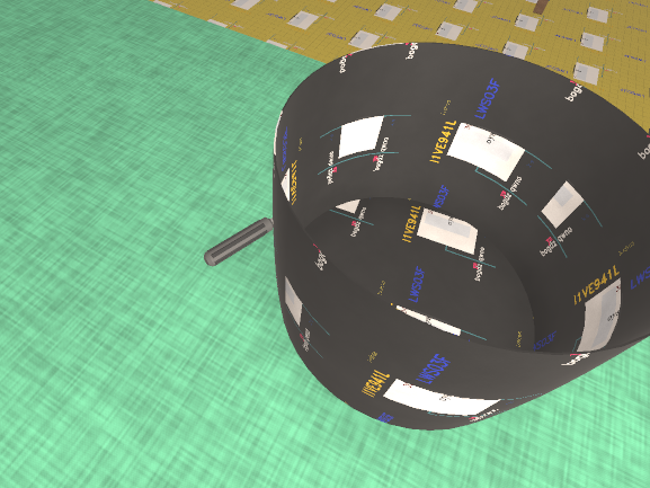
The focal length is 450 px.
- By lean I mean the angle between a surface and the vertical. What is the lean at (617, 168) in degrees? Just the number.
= 1
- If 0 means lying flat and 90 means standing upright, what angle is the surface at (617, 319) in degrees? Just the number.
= 88
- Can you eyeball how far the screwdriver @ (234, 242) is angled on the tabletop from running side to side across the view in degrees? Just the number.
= 42
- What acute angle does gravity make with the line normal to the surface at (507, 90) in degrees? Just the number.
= 89
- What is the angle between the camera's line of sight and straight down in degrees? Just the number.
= 35
